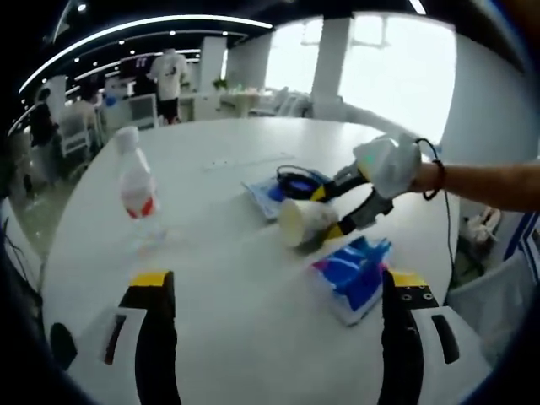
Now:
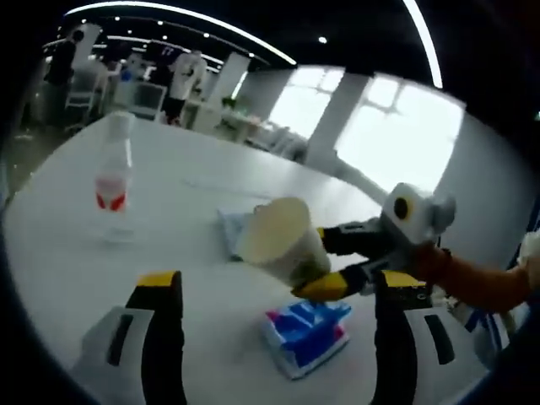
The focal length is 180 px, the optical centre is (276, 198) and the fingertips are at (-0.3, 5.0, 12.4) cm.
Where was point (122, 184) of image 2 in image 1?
[147, 190]
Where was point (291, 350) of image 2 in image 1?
[343, 295]
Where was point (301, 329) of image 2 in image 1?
[349, 272]
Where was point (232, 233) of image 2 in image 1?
[262, 199]
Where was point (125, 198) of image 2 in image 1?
[153, 201]
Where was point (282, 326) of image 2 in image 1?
[330, 273]
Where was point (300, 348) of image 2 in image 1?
[352, 291]
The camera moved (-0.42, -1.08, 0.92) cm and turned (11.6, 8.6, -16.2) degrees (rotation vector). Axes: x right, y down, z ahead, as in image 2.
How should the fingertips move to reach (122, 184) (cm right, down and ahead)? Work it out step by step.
Match in image 1: (147, 190)
Lens distortion: too large to triangulate
Depth ~ 14.8 cm
Right of the camera ~ -17.6 cm
Down from the camera ~ -1.6 cm
From the fingertips = (right, down, depth) - fingertips = (-17.6, -1.6, 14.8) - (-0.3, 5.0, 12.4) = (-17.3, -6.6, 2.4) cm
Between the fingers? no
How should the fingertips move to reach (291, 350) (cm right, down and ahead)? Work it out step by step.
Match in image 1: (343, 295)
Lens distortion: too large to triangulate
Depth ~ 15.3 cm
Right of the camera ~ 1.7 cm
Down from the camera ~ 17.8 cm
From the fingertips = (right, down, depth) - fingertips = (1.7, 17.8, 15.3) - (-0.3, 5.0, 12.4) = (2.0, 12.8, 2.9) cm
Between the fingers? no
